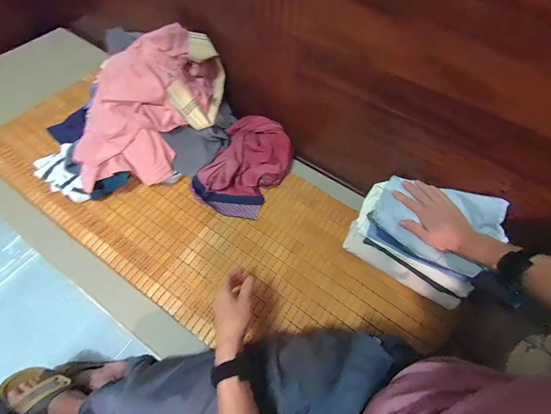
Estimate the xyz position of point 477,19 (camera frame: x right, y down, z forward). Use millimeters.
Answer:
(273, -254, 359)

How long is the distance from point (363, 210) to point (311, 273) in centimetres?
20.3

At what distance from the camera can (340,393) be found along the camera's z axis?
391 mm

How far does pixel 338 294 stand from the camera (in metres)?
0.607

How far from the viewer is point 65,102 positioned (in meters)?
0.828

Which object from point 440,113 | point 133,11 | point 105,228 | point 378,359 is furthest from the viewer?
point 133,11

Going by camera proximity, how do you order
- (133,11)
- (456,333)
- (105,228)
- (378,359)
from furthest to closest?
1. (133,11)
2. (105,228)
3. (456,333)
4. (378,359)

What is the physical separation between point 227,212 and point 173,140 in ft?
0.748

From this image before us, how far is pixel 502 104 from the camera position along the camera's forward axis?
16.25 inches

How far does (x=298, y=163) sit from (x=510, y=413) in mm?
655

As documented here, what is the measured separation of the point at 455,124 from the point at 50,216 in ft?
2.945

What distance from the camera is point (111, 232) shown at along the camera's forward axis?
0.636 meters

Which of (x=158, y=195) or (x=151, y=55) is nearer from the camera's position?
(x=151, y=55)

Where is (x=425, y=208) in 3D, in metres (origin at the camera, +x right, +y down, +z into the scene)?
(0.317, 0.002, 0.561)

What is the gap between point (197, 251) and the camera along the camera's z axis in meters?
0.627

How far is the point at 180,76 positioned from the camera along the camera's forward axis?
0.640m

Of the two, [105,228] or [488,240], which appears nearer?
[488,240]

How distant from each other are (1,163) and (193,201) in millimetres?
520

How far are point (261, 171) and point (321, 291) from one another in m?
0.335

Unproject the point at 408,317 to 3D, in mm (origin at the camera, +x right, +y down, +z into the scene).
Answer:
(294, 244, 588)

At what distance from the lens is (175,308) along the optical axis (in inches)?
22.21

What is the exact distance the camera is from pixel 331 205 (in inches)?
28.70

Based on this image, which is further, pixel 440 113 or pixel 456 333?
pixel 456 333
